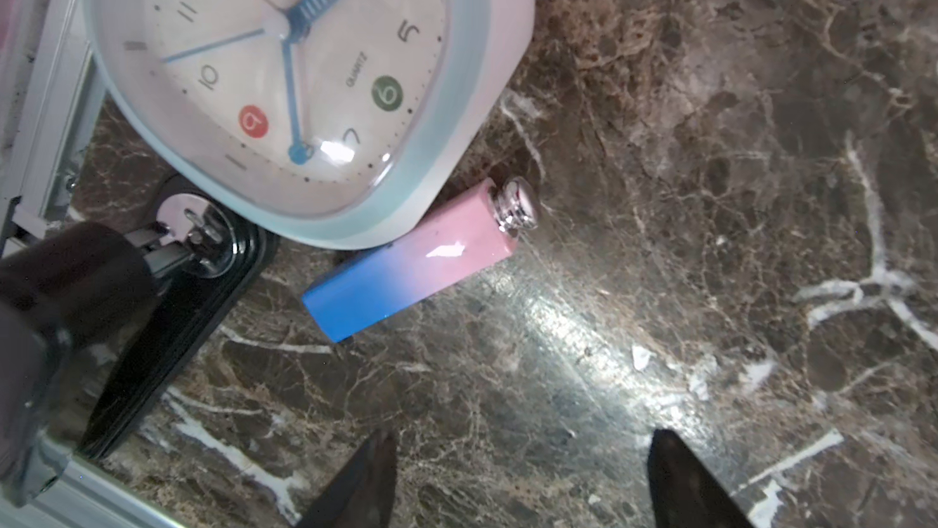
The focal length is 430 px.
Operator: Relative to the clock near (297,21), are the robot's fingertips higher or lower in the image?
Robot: lower
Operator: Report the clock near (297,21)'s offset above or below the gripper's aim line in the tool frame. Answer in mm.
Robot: 80 up
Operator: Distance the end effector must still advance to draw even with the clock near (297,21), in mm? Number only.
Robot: 41
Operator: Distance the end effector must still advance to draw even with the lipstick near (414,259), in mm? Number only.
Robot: 44
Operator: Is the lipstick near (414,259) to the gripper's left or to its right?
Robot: left
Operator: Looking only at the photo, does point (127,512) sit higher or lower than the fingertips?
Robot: lower
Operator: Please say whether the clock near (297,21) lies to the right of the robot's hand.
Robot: nope
